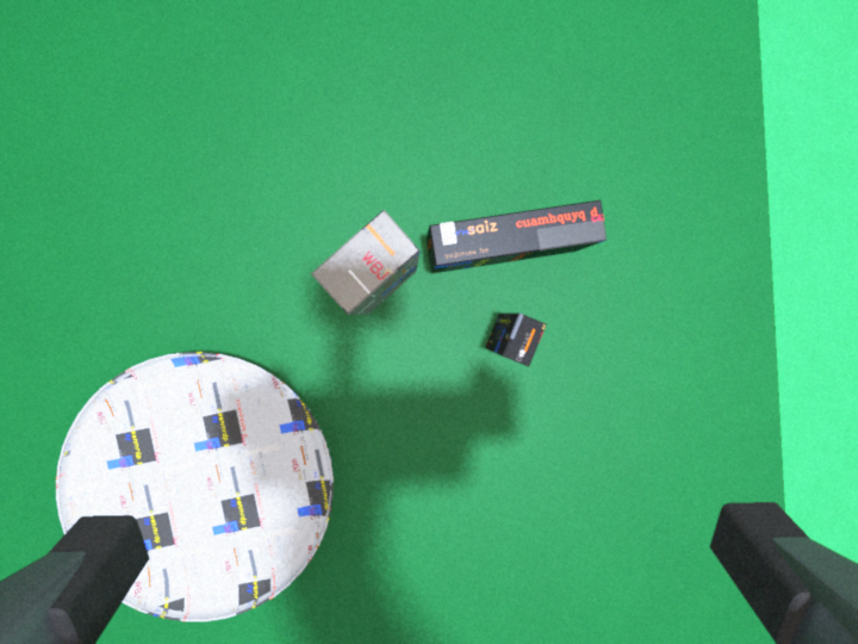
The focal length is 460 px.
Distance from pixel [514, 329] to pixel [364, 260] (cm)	9.7 centimeters
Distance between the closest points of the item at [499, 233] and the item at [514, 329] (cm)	3.3 centimeters
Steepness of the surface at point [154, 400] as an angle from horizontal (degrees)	0°
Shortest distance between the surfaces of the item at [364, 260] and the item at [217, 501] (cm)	6.9 centimeters
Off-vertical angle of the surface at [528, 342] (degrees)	90°
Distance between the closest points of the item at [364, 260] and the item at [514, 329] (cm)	6.3 centimeters
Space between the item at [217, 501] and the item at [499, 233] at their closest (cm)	11.8 centimeters
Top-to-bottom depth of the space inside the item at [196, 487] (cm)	1.2 centimeters
